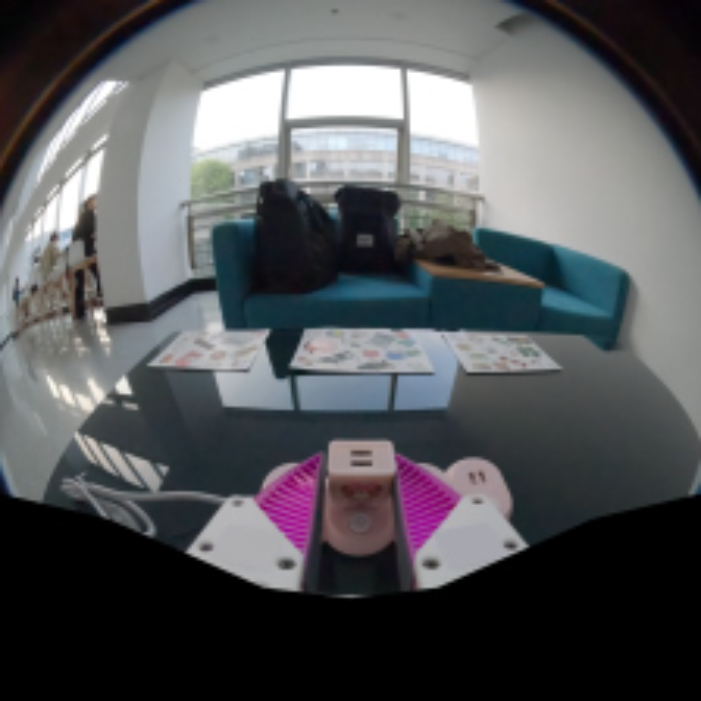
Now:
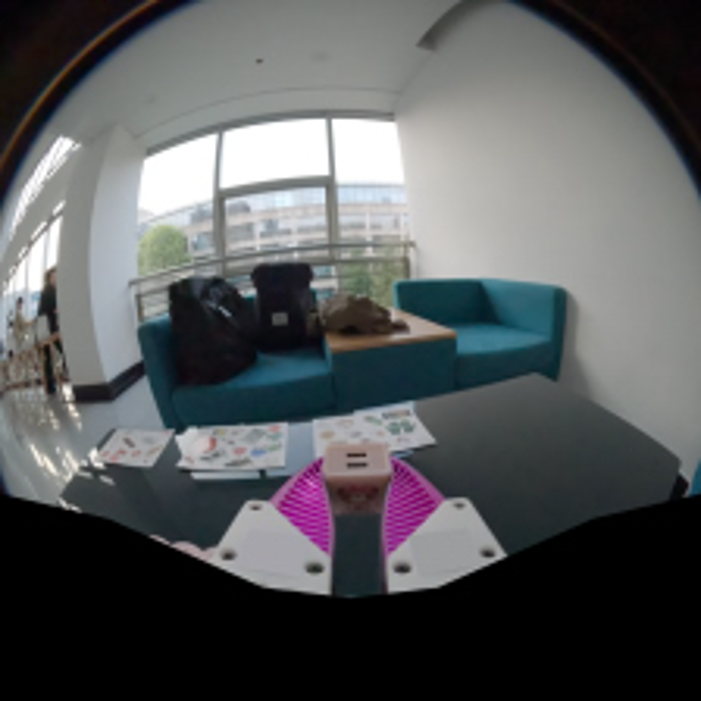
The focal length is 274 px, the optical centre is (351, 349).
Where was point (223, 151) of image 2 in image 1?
[290, 86]
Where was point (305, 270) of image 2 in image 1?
[392, 198]
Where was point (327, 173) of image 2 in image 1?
[400, 117]
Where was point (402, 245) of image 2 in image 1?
[470, 198]
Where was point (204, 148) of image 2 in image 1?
[270, 82]
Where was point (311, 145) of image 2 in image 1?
[385, 90]
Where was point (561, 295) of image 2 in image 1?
[625, 279]
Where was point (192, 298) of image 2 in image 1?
[287, 199]
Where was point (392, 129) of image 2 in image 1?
[468, 90]
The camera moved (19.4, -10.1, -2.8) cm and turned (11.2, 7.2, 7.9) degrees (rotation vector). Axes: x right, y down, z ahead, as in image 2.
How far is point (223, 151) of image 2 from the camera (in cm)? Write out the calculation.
In image 1: (290, 86)
Lens distortion: too large to triangulate
Estimated depth ~ 236.0 cm
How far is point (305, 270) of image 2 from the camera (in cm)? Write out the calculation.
In image 1: (392, 198)
Lens distortion: too large to triangulate
Estimated depth ~ 135.0 cm
